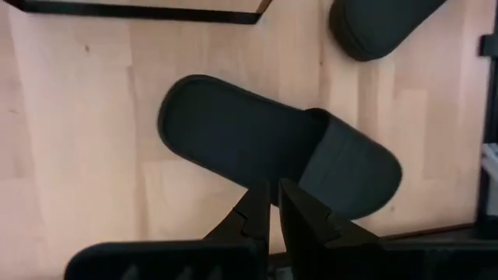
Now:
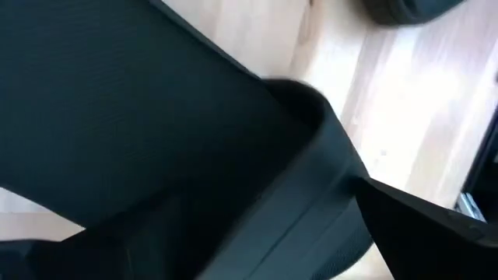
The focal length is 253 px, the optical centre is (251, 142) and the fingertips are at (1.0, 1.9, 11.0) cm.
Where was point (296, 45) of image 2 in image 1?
[319, 86]
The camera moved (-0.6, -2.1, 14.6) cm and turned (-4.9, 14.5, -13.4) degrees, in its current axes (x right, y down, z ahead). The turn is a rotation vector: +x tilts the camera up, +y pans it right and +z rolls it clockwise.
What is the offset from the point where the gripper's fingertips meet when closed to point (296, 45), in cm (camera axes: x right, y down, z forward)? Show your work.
Same point in image 1: (319, 86)
Lens distortion: small
Corrected for the turn = (319, 86) rotated by (4.9, -14.5, 13.4) degrees = (268, 75)
Shift in y = 75 - 45 = 30 px
Pixels from centre = 75 - 142 = -67 px
Depth = (focal length * move down - pixels from centre * move ahead) / shift = (253 * (-2.1) - (-67) * 14.6) / 30 = (-531.3 - (-978.2)) / 30 = 446.9 / 30 = 14.9 cm
Right of the camera = (x - centre x) * depth / focal length = (296 - 251) * 14.9 / 253 = 2.7 cm
Down from the camera = (y - centre y) * depth / focal length = (45 - 142) * 14.9 / 253 = -5.7 cm
Offset = (right, down, depth) - fingertips = (2.7, -5.7, 14.9) - (1.0, 1.9, 11.0) = (1.7, -7.6, 3.9) cm
Between the fingers? no
